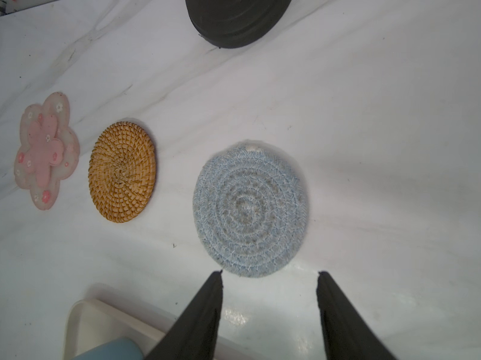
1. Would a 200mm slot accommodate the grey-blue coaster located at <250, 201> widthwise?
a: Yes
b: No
a
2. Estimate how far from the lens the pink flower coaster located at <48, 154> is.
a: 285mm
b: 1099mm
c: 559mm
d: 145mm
a
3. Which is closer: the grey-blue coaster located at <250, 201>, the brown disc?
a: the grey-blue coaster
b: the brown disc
a
